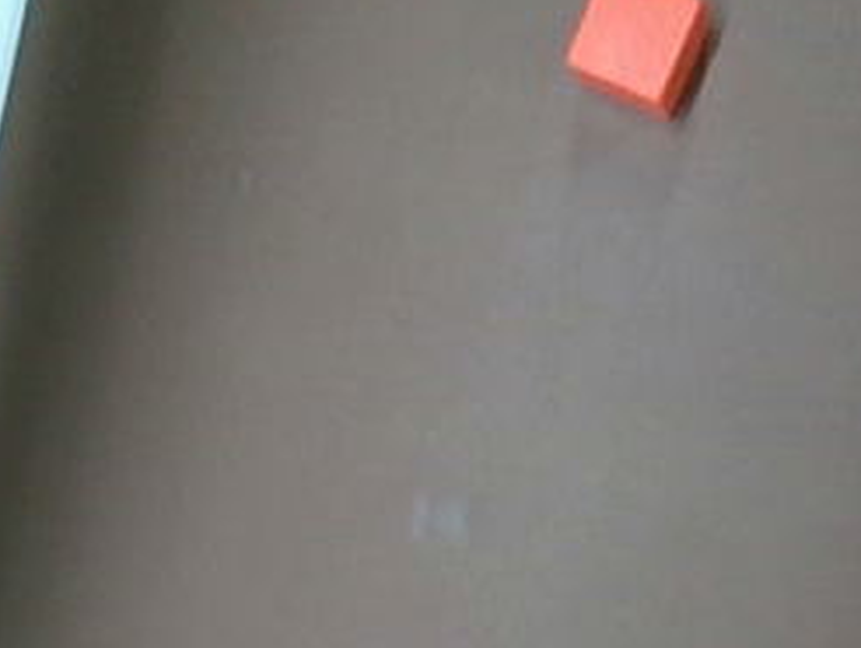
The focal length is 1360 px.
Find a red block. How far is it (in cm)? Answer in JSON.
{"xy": [638, 40], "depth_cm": 59.8}
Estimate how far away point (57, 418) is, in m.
0.707
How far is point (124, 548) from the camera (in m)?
0.711
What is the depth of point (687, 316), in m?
0.659
